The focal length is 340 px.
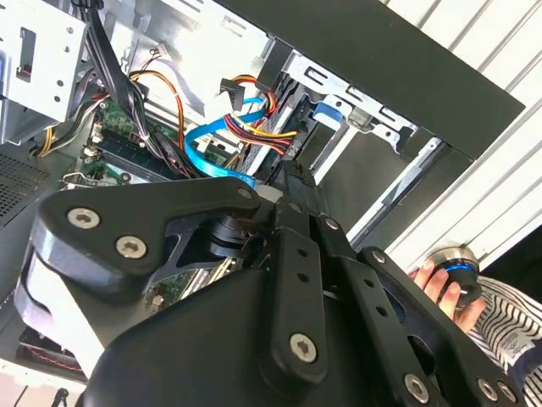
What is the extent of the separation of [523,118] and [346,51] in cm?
30.3

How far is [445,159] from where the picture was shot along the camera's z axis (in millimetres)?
191

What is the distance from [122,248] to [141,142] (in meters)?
0.310

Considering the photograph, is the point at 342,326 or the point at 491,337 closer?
the point at 342,326

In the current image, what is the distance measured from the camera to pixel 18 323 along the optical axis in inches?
13.45

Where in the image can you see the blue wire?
(194, 156)

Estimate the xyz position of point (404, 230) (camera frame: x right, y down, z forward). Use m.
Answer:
(0.088, 0.018, 0.218)

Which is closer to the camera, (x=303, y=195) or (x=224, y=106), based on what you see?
(x=303, y=195)

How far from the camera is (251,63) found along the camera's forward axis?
0.329 metres

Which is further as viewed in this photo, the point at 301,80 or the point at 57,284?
the point at 301,80

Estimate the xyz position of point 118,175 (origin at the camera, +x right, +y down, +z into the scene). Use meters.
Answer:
(-0.174, -0.031, 0.388)

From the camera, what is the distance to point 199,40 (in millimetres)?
319

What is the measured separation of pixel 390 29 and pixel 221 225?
0.123m

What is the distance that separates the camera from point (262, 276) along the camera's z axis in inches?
3.40

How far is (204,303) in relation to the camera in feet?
0.232

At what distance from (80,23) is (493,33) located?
34.8 cm

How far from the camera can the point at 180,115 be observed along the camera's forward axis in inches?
12.87

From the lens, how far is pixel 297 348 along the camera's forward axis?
6.2 cm
